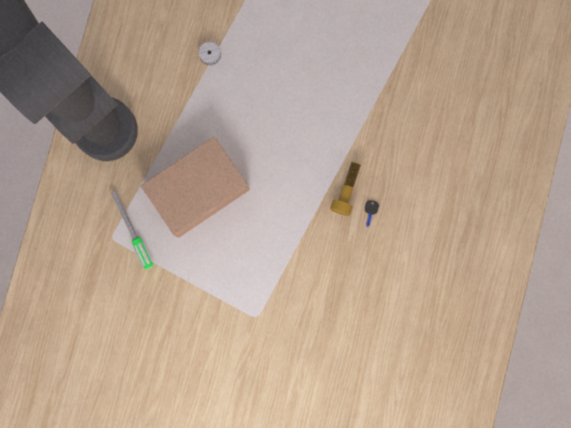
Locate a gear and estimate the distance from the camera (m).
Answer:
[211, 57], 1.169 m

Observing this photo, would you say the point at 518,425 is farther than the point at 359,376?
Yes

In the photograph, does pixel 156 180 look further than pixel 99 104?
Yes

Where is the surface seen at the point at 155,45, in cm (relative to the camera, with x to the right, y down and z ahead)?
(-19.1, -24.8, 118.4)

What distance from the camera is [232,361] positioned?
1.143 metres

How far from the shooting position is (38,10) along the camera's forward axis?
199.6 centimetres

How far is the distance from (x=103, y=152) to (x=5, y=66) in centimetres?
37.9

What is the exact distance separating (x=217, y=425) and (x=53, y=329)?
0.270 m

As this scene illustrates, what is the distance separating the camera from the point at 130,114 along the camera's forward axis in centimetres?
114.2

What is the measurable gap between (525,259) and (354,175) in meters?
0.273

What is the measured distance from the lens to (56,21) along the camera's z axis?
1993 mm

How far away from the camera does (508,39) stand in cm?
118.7

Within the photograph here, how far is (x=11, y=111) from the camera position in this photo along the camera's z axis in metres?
1.972

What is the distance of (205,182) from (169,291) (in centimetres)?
16.8

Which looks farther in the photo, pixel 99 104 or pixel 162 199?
pixel 162 199

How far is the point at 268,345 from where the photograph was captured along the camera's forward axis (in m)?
1.145

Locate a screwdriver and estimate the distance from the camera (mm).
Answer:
[136, 240], 1142 mm

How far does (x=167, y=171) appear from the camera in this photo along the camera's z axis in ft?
3.652

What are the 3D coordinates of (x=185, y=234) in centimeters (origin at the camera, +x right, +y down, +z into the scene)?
(-14.4, 2.9, 115.9)
